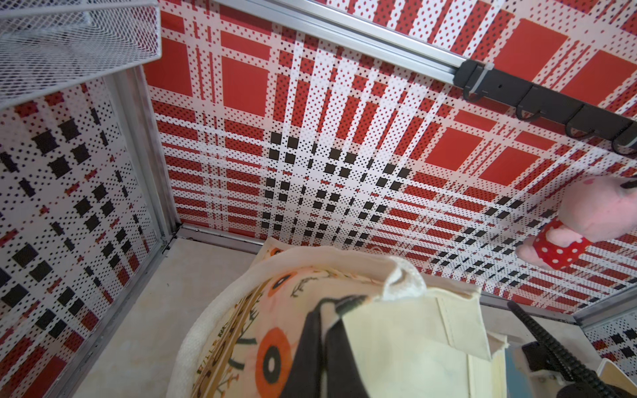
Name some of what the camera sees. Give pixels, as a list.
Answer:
- tall cream canvas bag (396, 347)

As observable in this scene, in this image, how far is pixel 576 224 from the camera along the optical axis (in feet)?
1.22

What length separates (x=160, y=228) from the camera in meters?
0.51

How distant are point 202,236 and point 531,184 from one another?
2.348 ft

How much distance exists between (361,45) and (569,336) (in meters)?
0.91

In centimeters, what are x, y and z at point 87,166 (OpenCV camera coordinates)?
(-33.2, -4.0, 31.7)

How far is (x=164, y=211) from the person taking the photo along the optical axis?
485 millimetres

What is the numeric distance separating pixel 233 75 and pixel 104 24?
13.9 centimetres

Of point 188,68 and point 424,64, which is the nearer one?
point 424,64

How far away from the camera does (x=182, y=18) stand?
291 millimetres

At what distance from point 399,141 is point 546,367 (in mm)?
354

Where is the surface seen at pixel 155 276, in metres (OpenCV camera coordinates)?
(-0.327, 0.147, 0.440)

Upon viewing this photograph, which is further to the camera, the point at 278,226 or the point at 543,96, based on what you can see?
the point at 278,226

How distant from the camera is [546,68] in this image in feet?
1.00

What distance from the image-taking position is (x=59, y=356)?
1.124 feet

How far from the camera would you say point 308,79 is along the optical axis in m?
0.33

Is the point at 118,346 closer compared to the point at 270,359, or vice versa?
the point at 270,359

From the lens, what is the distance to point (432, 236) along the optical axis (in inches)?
22.04
